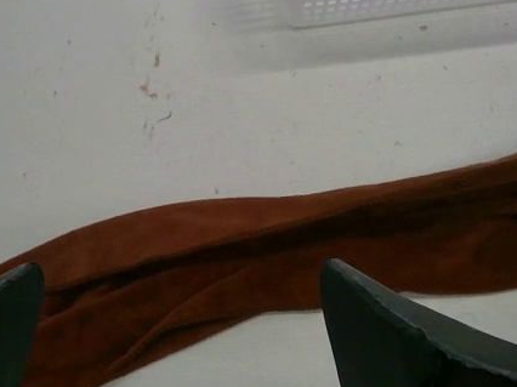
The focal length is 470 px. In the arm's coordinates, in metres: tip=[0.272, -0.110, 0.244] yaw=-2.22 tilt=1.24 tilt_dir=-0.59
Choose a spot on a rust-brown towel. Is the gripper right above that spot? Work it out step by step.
Rust-brown towel: pixel (147, 283)
Going straight down, the gripper lands at: (243, 339)
Gap right in the image ≈ -0.073 m
Gap up in the image ≈ 0.041 m
Image right, in the arm's axes = (cos(yaw), sin(yaw)) = (cos(-2.22), sin(-2.22)) = (-0.605, -0.797)
Image up, in the arm's axes = (-sin(yaw), cos(yaw)) = (0.797, -0.605)
Move = gap right × image right + gap up × image up = -0.073 × (-0.605, -0.797) + 0.041 × (0.797, -0.605) = (0.077, 0.033) m
New position = tip + move = (0.272, -0.110) + (0.077, 0.033) = (0.349, -0.077) m
Length of the move = √(0.077² + 0.033²) = 0.084 m
Lined up (within 0.02 m)? 0.084 ≥ 0.02, so no
